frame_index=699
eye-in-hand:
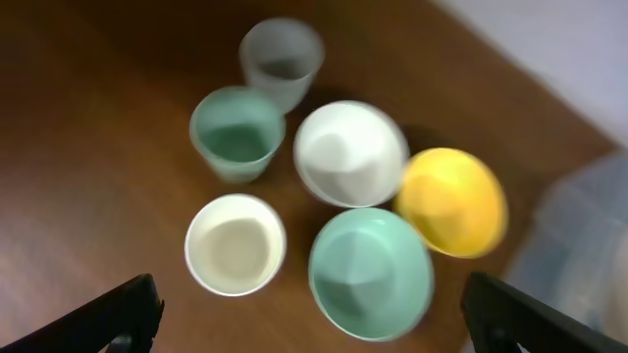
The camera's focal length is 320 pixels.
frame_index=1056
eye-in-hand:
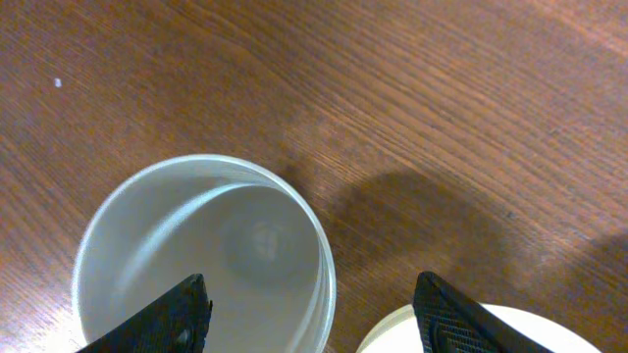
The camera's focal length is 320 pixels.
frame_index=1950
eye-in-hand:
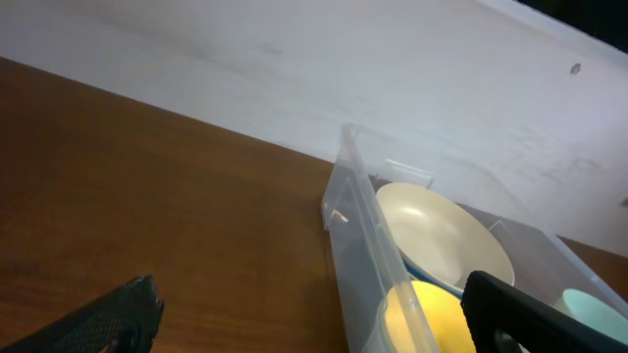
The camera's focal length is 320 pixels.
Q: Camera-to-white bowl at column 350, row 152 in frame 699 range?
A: I'd estimate 15.1 inches.
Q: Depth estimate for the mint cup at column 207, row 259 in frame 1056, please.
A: It's 6.6 inches away.
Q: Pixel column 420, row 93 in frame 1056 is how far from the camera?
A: Maybe 6.8 inches.
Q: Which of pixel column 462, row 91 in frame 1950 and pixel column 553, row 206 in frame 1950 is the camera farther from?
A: Pixel column 553, row 206 in frame 1950 is further.
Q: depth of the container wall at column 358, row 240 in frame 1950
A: I'd estimate 13.5 inches.
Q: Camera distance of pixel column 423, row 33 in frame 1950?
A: Its depth is about 21.3 inches.
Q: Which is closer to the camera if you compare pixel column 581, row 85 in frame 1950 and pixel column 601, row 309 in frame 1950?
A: Pixel column 601, row 309 in frame 1950 is nearer the lens.
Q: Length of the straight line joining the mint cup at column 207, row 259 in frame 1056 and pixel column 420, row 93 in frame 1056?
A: That's roughly 5.7 inches.
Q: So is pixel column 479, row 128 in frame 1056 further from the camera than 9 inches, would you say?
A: no
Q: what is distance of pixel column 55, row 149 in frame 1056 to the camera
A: Close to 7.5 inches.
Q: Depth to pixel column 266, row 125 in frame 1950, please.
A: That's 24.5 inches.
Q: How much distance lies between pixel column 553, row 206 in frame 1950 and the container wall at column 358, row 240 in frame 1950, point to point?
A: It's about 25.8 inches.
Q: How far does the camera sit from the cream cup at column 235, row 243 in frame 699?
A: The camera is 12.8 inches from the cream cup at column 235, row 243 in frame 699.
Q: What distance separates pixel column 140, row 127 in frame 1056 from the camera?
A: I'd say 7.3 inches.
